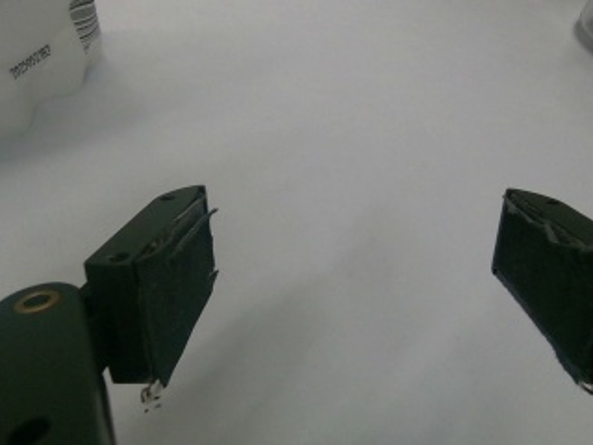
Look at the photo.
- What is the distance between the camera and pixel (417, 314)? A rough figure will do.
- About 6 inches.
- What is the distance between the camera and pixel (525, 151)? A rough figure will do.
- About 8 inches.
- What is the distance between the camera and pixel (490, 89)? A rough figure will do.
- About 9 inches.
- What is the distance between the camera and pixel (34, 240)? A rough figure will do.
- About 6 inches.
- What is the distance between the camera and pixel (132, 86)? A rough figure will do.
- About 7 inches.
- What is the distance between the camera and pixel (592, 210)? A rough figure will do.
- About 7 inches.
